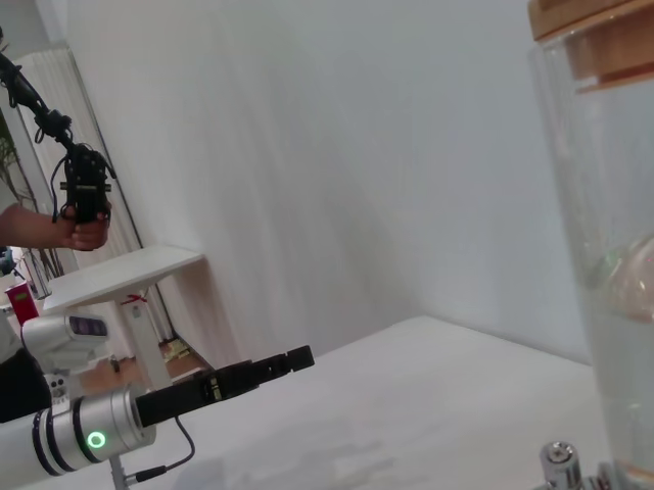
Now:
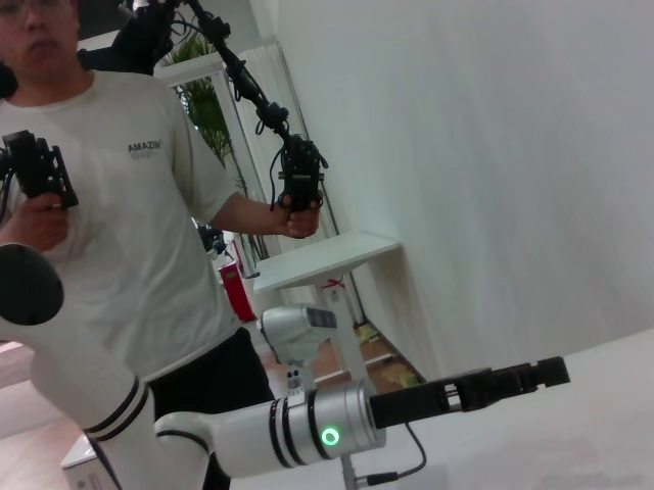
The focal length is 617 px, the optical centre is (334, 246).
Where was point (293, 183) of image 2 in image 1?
[77, 194]
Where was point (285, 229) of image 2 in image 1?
[70, 241]
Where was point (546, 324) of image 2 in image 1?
[332, 323]
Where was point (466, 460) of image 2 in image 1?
[244, 451]
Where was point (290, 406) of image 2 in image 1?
[55, 415]
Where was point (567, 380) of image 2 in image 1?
[312, 363]
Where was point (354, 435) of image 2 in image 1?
[120, 436]
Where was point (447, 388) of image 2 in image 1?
[212, 382]
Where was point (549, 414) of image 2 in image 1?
[319, 401]
